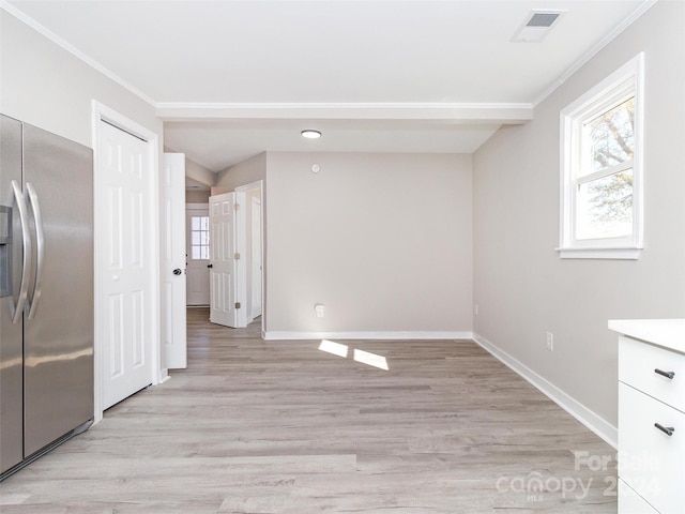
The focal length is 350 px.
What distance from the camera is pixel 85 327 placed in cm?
220

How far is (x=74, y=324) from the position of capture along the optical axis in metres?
2.12

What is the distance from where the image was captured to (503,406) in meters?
2.60

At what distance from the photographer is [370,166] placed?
4.64m

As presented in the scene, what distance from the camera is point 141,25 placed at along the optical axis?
1.99 meters

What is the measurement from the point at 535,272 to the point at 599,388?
1.06 m

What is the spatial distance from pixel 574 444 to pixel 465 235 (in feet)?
9.70

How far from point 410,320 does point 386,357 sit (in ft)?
3.21

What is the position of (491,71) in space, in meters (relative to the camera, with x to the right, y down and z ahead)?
(1.05, -1.30, 2.48)

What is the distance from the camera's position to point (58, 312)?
6.61 feet

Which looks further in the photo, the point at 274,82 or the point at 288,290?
the point at 288,290

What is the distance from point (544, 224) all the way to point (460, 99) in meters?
1.23

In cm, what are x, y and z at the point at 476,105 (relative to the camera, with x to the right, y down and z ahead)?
(114, -129, 300)

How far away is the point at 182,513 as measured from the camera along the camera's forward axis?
5.13 feet

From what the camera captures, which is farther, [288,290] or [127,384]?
[288,290]

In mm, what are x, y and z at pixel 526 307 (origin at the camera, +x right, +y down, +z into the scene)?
(1663, 461, 3199)

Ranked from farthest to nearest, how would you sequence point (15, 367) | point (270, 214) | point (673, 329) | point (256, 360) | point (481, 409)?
1. point (270, 214)
2. point (256, 360)
3. point (481, 409)
4. point (15, 367)
5. point (673, 329)

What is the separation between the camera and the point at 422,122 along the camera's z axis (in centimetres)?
308

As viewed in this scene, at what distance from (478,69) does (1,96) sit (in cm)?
278

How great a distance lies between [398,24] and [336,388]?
2.63 meters

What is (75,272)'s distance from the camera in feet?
6.99

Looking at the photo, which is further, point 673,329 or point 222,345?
point 222,345

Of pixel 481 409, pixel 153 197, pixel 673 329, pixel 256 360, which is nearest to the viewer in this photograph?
pixel 673 329
